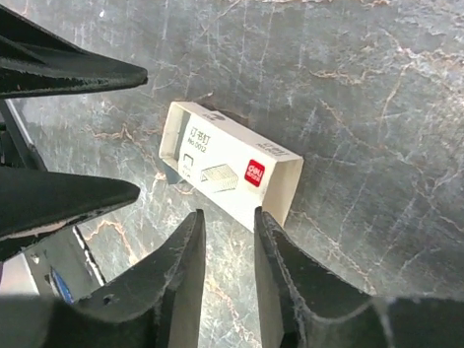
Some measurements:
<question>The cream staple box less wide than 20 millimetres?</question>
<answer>no</answer>
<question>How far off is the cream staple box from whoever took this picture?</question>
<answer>165 millimetres</answer>
